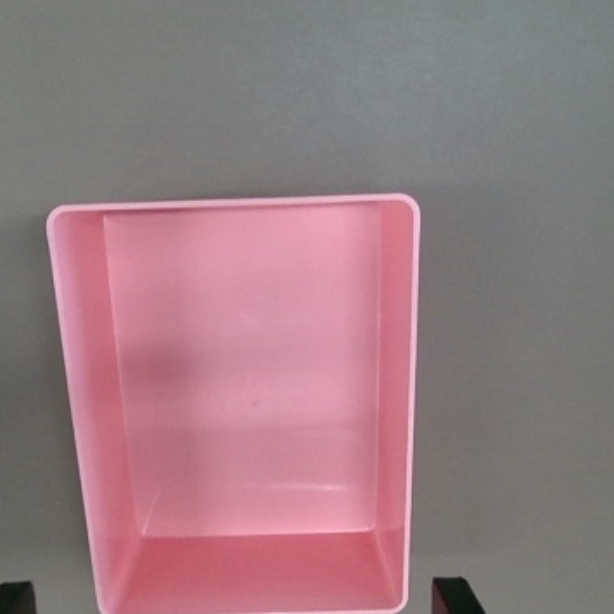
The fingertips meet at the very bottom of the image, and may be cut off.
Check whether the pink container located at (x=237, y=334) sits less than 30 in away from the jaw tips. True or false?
true
